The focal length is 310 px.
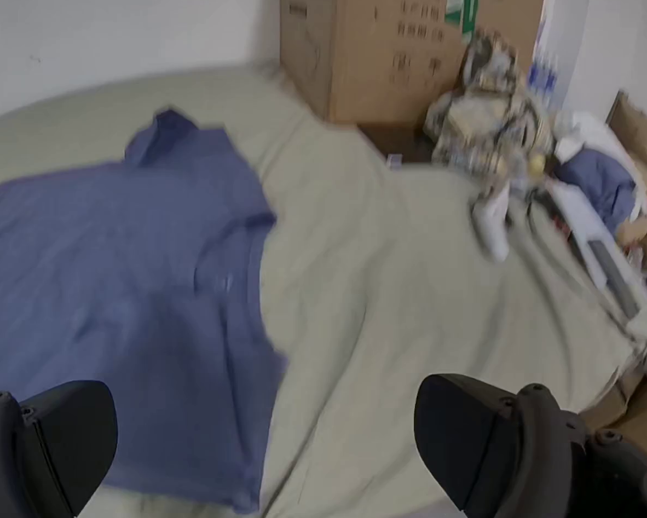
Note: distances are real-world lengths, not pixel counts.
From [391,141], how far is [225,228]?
1.289ft

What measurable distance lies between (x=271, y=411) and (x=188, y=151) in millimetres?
409

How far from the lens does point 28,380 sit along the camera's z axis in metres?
0.195

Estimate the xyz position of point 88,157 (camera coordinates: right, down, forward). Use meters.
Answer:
(-0.443, -0.191, 0.453)

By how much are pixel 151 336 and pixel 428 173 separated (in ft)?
1.610

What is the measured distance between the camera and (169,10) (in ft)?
2.319

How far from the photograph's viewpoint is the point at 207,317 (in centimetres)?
29.1

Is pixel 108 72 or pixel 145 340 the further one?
pixel 108 72

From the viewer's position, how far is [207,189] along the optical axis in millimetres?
406

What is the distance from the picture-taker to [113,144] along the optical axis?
0.488m

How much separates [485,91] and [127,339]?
0.687 metres

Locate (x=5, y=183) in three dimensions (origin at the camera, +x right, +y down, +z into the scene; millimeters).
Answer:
(-616, -137, 372)

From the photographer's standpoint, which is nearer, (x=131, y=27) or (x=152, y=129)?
(x=152, y=129)

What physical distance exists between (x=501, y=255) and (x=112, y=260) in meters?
0.500

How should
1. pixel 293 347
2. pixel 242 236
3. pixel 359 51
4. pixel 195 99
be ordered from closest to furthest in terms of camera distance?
1. pixel 293 347
2. pixel 242 236
3. pixel 359 51
4. pixel 195 99

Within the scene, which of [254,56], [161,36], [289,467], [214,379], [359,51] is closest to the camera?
[289,467]

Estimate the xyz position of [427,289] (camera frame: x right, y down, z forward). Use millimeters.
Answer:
(122, 36, 352)

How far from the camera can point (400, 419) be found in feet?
0.830

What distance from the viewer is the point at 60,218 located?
33.8cm

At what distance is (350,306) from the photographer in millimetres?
325

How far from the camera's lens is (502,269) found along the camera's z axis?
38.5cm

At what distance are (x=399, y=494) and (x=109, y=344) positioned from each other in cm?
29.7

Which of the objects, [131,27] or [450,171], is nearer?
[450,171]
